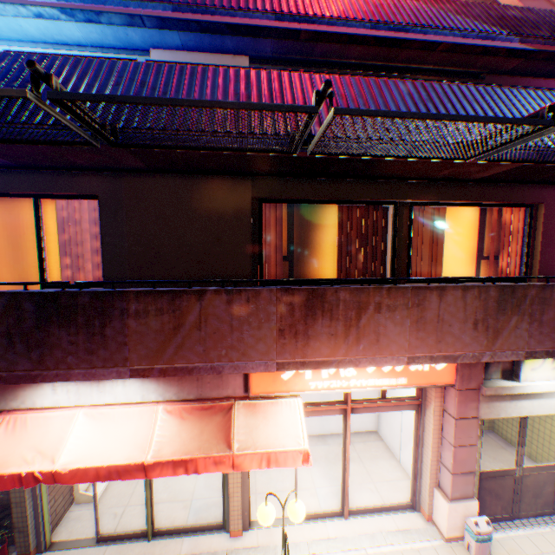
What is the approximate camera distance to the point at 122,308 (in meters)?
3.68

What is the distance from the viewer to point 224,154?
156 inches

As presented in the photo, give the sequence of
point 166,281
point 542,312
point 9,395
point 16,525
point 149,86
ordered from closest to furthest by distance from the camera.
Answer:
1. point 166,281
2. point 149,86
3. point 542,312
4. point 9,395
5. point 16,525

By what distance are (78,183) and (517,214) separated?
8.67 metres

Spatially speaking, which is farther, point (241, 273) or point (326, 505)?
point (326, 505)

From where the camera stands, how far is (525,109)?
4734 millimetres

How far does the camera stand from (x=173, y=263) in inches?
196

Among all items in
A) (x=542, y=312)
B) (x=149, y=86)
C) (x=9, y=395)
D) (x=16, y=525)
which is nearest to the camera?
(x=149, y=86)

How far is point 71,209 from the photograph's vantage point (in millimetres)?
5020

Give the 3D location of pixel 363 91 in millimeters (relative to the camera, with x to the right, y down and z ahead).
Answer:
(1408, -3035, 4527)

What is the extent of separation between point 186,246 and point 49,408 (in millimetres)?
3637

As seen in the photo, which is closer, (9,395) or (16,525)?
(9,395)

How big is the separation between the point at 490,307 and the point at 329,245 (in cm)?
295

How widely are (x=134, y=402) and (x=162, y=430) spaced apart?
0.80m

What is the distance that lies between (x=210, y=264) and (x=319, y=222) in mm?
2429

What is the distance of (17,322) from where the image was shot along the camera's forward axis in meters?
3.56

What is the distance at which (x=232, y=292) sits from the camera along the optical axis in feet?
12.5

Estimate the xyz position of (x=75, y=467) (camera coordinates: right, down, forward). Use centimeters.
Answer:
(-301, 283, 413)

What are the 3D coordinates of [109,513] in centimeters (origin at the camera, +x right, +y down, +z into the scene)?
(-380, 535, 628)

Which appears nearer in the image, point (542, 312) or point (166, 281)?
point (166, 281)

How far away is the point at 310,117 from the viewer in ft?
9.15

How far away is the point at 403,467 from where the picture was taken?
760 centimetres

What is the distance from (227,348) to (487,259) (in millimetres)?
6197
